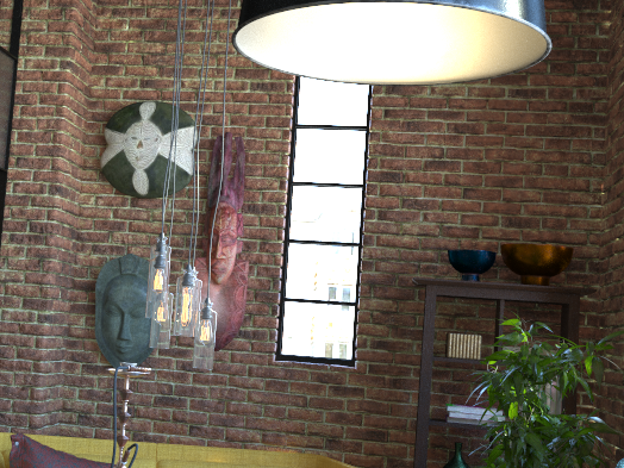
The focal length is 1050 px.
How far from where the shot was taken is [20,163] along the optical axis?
5.28 m

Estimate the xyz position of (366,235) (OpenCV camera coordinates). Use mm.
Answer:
(270, 6, 5470)

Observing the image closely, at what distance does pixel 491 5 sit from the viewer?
1.60m

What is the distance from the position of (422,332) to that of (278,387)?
78 cm

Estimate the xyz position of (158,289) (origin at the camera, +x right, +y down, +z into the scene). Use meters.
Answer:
(-0.56, 0.21, 3.83)

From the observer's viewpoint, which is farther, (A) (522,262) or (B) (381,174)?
(B) (381,174)

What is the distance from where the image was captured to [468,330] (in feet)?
17.7

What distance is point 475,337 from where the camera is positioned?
506 centimetres

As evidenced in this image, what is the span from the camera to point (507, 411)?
419 cm

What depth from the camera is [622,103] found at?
5.03m

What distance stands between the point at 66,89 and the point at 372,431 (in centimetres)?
234

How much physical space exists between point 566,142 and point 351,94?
111 centimetres

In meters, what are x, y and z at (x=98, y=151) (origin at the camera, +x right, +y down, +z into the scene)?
(-1.17, -0.45, 5.64)

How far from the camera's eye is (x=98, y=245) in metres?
5.57

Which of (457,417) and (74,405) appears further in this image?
(74,405)

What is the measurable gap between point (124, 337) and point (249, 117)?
1337mm

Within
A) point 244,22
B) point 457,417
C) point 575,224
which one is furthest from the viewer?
point 575,224

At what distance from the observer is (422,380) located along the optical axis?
16.5 ft

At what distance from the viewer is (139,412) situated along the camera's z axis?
5467mm

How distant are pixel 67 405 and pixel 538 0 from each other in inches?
171

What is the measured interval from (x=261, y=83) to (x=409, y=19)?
11.8 ft

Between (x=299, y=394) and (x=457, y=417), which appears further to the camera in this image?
(x=299, y=394)

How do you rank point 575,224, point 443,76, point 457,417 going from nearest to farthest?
point 443,76
point 457,417
point 575,224
